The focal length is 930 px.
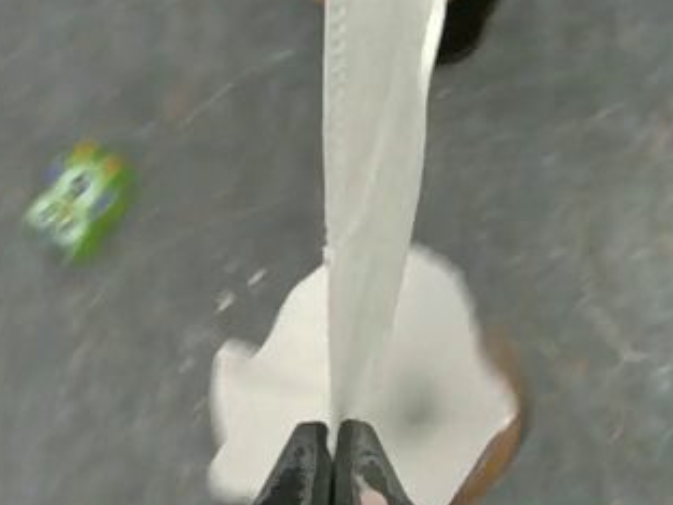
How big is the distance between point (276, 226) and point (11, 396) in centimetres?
20.9

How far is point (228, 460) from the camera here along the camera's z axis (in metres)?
0.330

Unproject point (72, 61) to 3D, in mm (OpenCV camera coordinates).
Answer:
(-180, -129, 647)

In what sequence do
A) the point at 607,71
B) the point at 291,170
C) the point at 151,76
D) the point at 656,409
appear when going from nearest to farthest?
the point at 656,409, the point at 607,71, the point at 291,170, the point at 151,76

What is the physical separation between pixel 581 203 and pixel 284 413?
25.4 centimetres

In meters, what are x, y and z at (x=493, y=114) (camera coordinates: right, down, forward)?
(0.093, -0.080, 0.557)

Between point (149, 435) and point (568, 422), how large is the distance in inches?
10.01

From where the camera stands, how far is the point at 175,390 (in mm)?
576

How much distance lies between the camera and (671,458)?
0.489 metres

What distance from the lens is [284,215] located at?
1.903ft

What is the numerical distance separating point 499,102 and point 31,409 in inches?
13.92

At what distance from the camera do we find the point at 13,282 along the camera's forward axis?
623 mm

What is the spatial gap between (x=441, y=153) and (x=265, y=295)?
0.448 feet

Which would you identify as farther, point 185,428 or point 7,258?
point 7,258

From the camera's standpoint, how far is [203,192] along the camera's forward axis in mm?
599

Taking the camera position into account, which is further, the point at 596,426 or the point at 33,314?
the point at 33,314

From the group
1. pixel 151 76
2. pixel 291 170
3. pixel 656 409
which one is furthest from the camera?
pixel 151 76

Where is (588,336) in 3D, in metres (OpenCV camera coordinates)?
(0.140, 0.047, 0.515)

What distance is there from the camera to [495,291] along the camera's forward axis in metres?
0.535

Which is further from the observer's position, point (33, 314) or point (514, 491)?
point (33, 314)

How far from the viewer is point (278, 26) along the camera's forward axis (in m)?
0.609

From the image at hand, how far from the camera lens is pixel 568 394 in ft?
1.678

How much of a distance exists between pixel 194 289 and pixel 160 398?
72 mm
